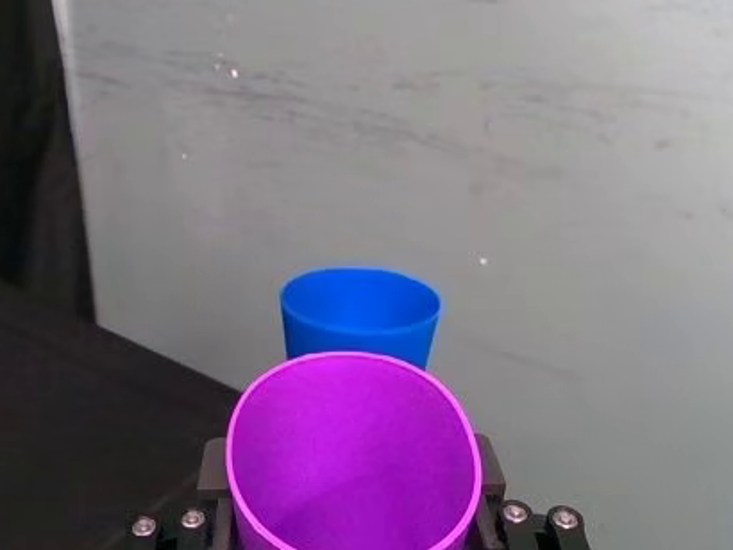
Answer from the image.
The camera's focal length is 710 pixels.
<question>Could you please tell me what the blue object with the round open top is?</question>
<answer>The blue object is a cup.</answer>
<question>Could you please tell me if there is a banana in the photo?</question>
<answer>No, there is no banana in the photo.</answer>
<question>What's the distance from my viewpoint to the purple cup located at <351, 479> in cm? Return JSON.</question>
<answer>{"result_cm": 17.7}</answer>
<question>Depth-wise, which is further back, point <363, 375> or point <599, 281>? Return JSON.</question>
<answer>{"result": "point <599, 281>"}</answer>
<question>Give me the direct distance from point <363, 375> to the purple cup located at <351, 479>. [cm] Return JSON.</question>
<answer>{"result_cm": 3.0}</answer>
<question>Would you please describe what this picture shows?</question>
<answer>A gripper at the bottom of the view holds a purple cup in front of a blue cup, with a scuffed grey surface and dark areas on the left.</answer>
